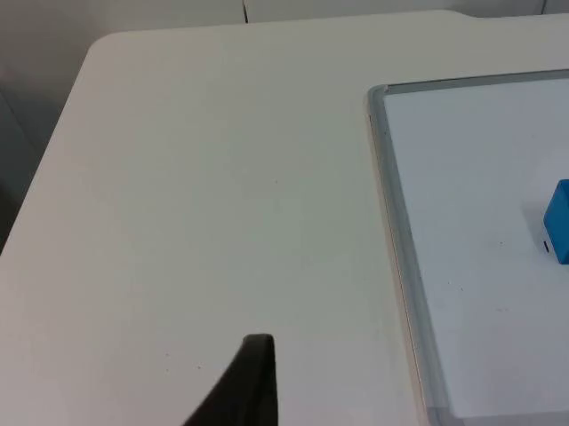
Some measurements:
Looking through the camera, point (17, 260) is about 487 mm away.
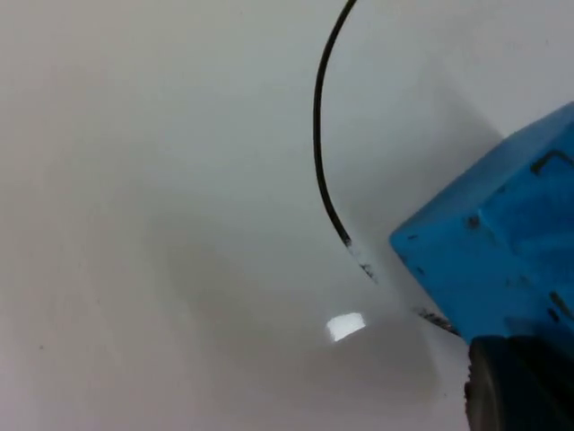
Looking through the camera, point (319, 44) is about 159 mm away.
